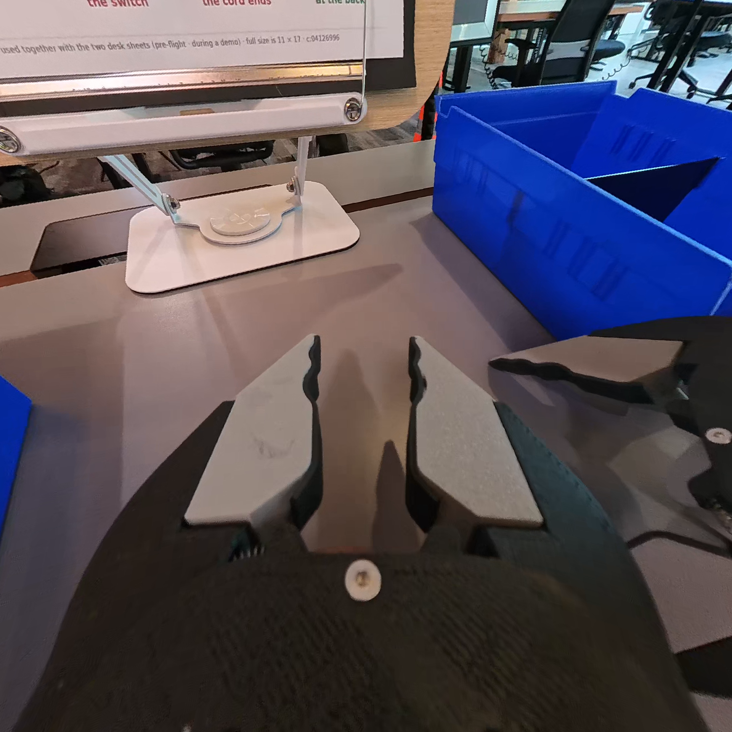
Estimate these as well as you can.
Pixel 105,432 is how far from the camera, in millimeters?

192 millimeters.

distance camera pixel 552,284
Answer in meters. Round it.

0.22 meters.

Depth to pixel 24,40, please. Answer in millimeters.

151 millimeters.

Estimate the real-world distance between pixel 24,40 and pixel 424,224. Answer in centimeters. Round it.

30 centimeters.

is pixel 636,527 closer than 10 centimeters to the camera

No.

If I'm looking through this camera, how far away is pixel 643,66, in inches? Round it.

142 inches.

